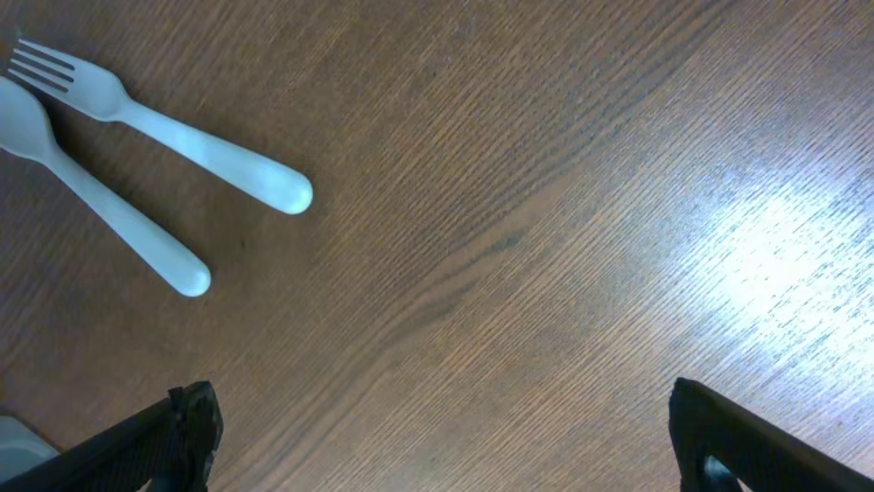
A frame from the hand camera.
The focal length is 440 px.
The fingertips would draw level with the white fork after a forward move of 6 inches.
You point straight at the white fork after moving 3 inches left and 0 inches up.
The lateral correction needed for the pale plastic spoon at (29, 142) is to the left.
